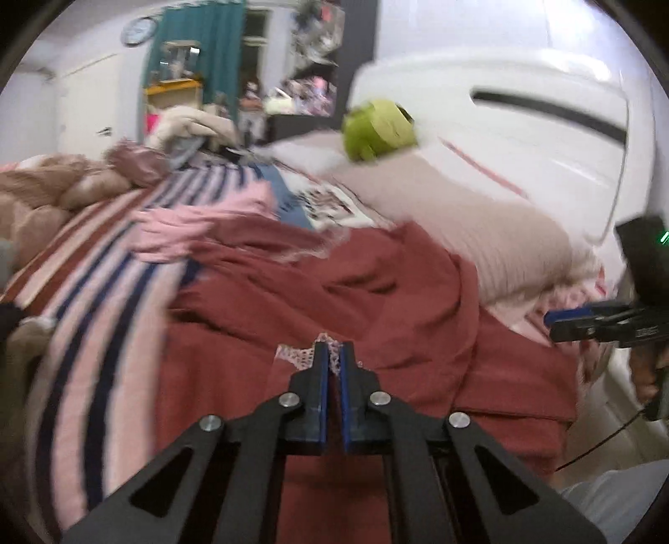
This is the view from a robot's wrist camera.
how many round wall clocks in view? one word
one
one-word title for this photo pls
Bedroom
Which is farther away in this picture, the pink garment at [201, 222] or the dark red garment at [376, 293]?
the pink garment
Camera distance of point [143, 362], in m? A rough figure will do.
0.18 m
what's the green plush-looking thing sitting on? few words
a pillow
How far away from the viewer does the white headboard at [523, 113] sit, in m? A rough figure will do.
0.45 m
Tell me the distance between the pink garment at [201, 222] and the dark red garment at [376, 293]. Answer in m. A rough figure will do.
0.31 m
